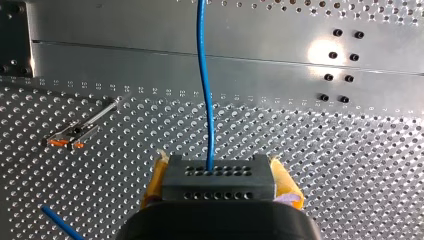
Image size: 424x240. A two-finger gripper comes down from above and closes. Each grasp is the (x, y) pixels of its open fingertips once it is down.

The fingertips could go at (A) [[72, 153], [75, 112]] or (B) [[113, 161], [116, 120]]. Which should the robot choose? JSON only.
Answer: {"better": "A", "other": "misses"}

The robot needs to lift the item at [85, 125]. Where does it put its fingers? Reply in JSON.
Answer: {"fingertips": [[72, 122], [75, 149]]}

